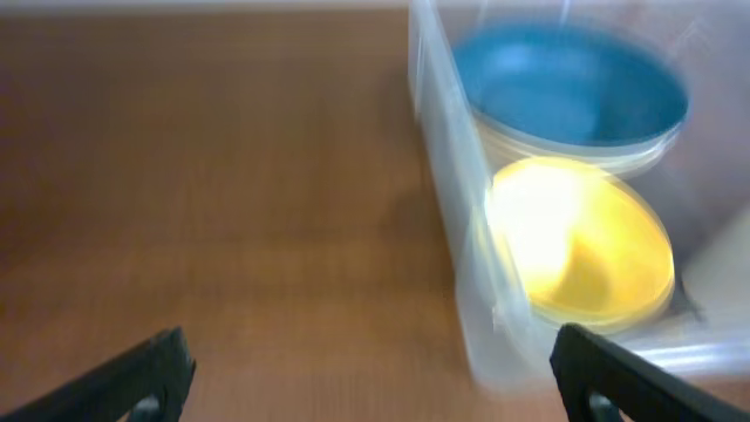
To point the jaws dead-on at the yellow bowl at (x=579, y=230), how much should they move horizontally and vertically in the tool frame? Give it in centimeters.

Right: 16.1 cm, then down: 7.2 cm.

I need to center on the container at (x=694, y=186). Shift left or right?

Right.

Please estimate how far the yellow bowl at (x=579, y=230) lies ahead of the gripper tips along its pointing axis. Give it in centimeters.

19.2 cm.

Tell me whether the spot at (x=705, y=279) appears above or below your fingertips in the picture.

Above.

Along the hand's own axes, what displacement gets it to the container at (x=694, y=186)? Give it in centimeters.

Right: 30.8 cm, then down: 6.6 cm, then forward: 26.8 cm.

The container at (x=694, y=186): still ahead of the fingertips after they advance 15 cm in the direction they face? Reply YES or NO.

YES.

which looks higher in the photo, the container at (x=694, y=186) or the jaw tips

The container at (x=694, y=186).

